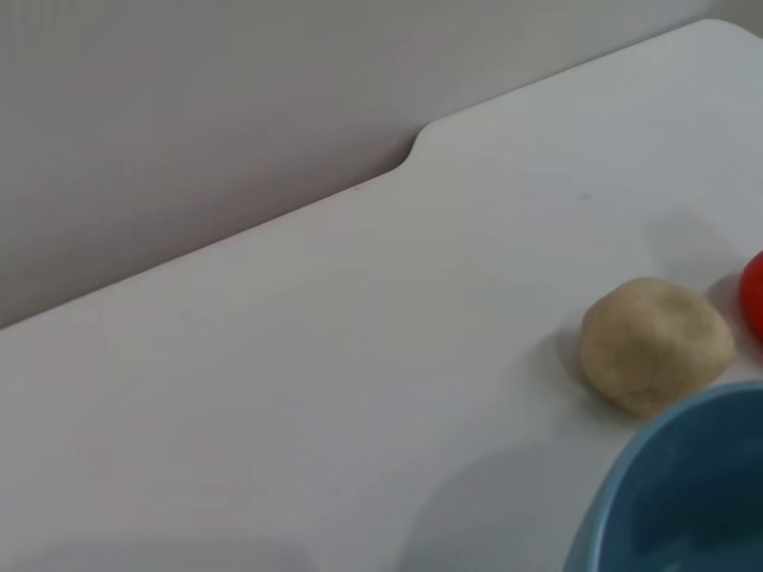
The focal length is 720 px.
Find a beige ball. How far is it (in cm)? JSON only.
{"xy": [655, 342], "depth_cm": 30.1}
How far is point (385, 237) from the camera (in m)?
0.378
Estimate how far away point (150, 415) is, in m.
0.283
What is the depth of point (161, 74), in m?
0.299
